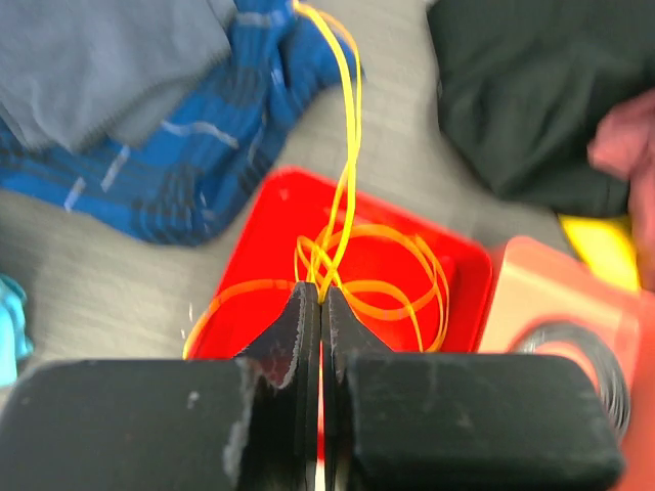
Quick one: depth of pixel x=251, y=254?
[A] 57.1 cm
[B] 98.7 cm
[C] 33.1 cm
C
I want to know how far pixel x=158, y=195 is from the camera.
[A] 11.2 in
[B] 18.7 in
A
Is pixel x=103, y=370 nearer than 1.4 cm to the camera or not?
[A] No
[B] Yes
A
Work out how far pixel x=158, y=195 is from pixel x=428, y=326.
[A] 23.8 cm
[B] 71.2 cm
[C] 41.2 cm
A
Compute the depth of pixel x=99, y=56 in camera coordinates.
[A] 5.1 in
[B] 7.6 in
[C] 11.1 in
C
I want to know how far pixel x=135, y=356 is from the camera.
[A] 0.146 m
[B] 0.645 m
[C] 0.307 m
C
